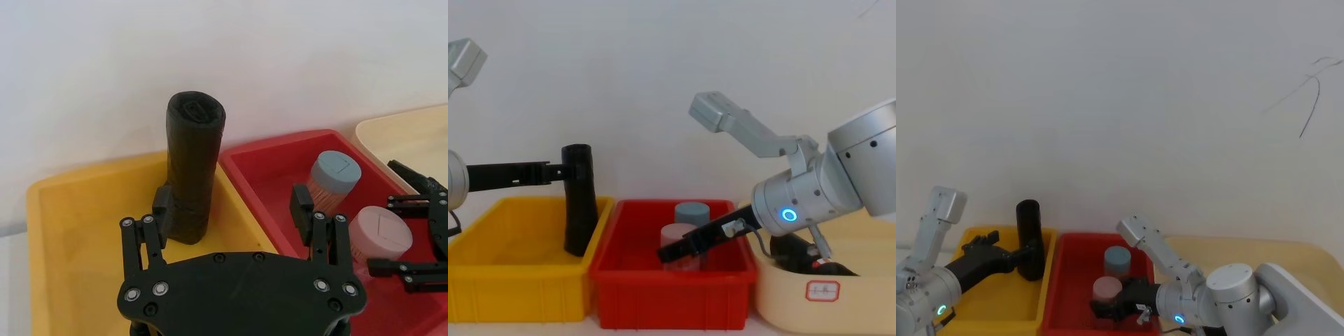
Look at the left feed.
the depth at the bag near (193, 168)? 0.222 m
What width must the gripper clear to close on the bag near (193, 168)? 0.041 m
